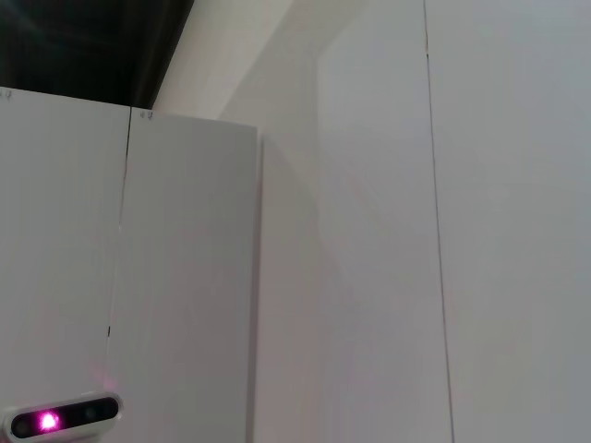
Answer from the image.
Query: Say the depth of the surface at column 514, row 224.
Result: around 67.8cm
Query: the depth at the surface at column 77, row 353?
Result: around 133.6cm
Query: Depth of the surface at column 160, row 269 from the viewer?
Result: around 147.2cm
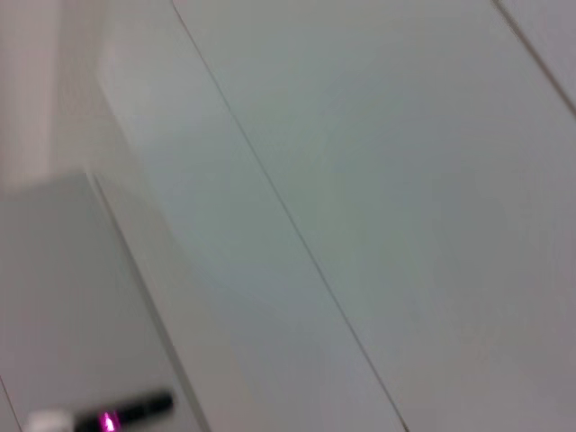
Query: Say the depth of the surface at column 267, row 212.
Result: around 74.2cm
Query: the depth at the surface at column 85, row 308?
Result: around 136.8cm
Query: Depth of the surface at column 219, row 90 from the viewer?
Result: around 74.9cm
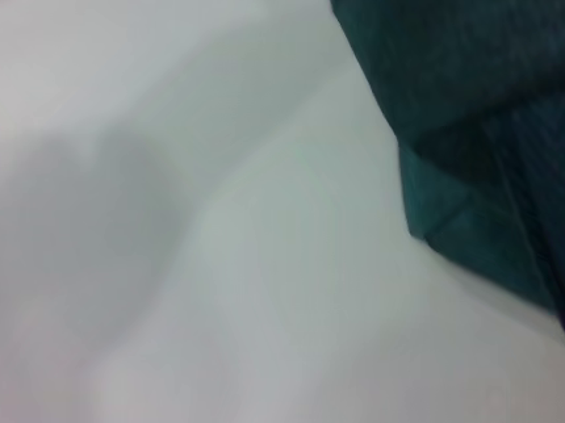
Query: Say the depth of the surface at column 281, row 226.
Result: around 32.2cm
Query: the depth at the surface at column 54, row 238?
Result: around 33.9cm
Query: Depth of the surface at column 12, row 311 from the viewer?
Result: around 33.0cm
